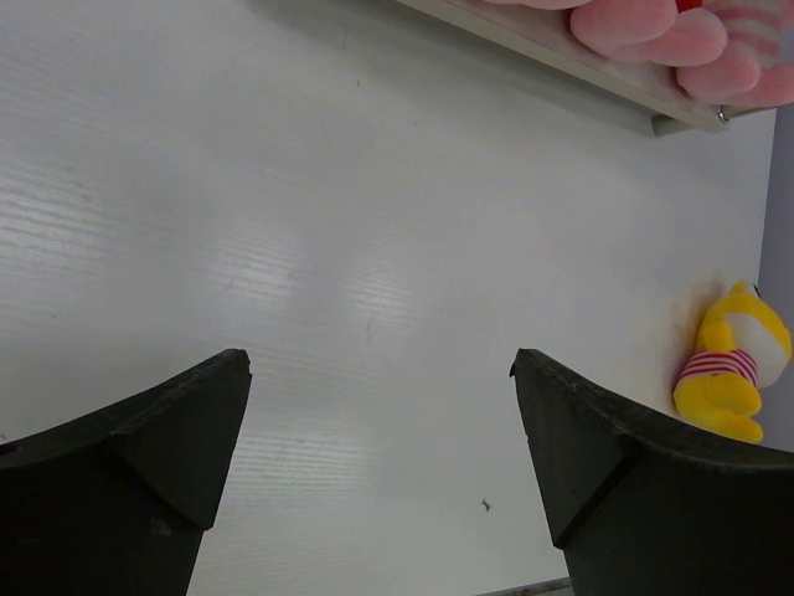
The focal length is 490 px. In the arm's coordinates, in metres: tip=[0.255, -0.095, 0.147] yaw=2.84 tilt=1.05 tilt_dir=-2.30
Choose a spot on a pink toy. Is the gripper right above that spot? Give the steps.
Pink toy: pixel (748, 77)
Where the gripper would land: (238, 340)
Error right in the image ≈ 0.342 m
Error up in the image ≈ 0.192 m
Image right, in the arm's axes = (cos(yaw), sin(yaw)) = (cos(2.84), sin(2.84)) = (-0.955, 0.297)
Image up, in the arm's axes = (-sin(yaw), cos(yaw)) = (-0.297, -0.955)
Move = error right · image right + error up · image up = 0.342 · (-0.955, 0.297) + 0.192 · (-0.297, -0.955) = (-0.384, -0.082) m
Target = tip + move = (0.255, -0.095) + (-0.384, -0.082) = (-0.129, -0.177) m
Distance to move = √((-0.384)² + (-0.082)²) = 0.393 m
Lined up (within 0.02 m)? 0.393 ≥ 0.02, so no
